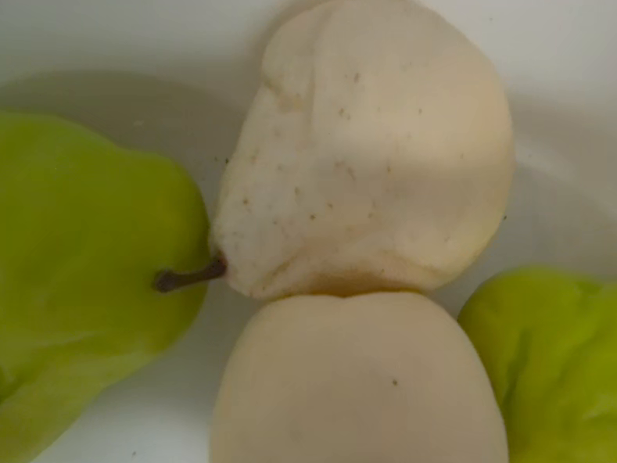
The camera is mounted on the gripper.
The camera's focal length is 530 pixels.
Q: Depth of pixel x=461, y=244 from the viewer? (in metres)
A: That's 0.127 metres.
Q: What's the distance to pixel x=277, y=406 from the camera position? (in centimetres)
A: Close to 10.7 centimetres.
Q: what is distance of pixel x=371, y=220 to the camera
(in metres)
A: About 0.121 metres from the camera.
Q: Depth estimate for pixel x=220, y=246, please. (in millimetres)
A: It's about 126 millimetres away.
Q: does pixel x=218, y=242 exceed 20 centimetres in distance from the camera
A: no
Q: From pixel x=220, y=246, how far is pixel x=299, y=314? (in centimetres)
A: Approximately 2.4 centimetres.
